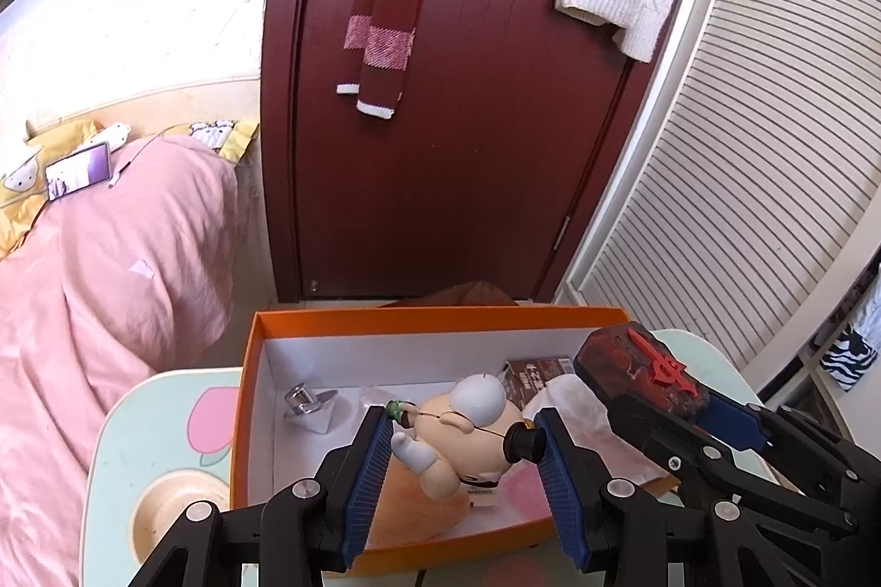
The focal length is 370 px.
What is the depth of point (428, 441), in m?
0.102
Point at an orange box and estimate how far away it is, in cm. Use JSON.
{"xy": [412, 352], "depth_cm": 21.4}
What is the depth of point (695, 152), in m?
0.591
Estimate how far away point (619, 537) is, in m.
0.062
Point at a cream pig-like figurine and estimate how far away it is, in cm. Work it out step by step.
Pixel: (456, 448)
Endpoints: (430, 398), (498, 480)
Size in pixels = √((498 - 430)² + (480 - 398)²) = 107 px
True size ≈ 3.1 cm
Distance from the camera = focal length · true size / size in pixels = 370 · 3.1 / 107 = 10.7 cm
